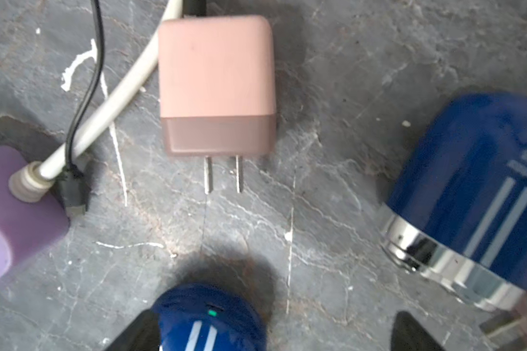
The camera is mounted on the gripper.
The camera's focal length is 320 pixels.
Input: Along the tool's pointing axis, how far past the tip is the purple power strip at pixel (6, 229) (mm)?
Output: I'd say 33 mm.
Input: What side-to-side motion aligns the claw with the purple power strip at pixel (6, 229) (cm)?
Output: 10.5 cm to the left or so.
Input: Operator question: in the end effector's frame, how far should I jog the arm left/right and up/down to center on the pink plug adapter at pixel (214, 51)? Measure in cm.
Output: Move 2.3 cm to the left and 6.4 cm up.
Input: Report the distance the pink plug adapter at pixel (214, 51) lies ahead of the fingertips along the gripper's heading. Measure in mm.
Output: I'd say 49 mm.
